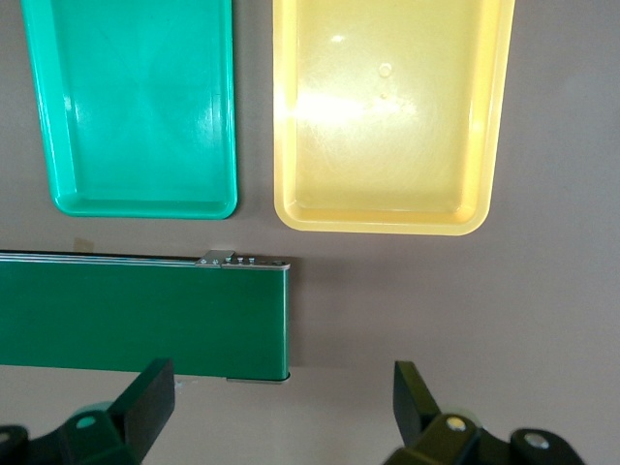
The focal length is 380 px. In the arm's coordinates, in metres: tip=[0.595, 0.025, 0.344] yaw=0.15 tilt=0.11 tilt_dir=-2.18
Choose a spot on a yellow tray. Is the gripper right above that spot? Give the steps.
Yellow tray: pixel (388, 87)
Going straight down, the gripper lands at: (320, 231)
Error right in the picture ~ 0.085 m
Error up in the picture ~ 0.174 m
Picture right, in the arm's axes = (cos(yaw), sin(yaw)) = (cos(0.15), sin(0.15)) = (0.989, 0.149)
Picture up, in the arm's axes = (-sin(yaw), cos(yaw)) = (-0.149, 0.989)
Move = error right * picture right + error up * picture up = 0.085 * (0.989, 0.149) + 0.174 * (-0.149, 0.989) = (0.058, 0.185) m
Target = tip + move = (0.595, 0.025) + (0.058, 0.185) = (0.653, 0.210) m
Length of the move = sqrt(0.058**2 + 0.185**2) = 0.194 m
Lined up (within 0.02 m)? 0.194 >= 0.02, so no
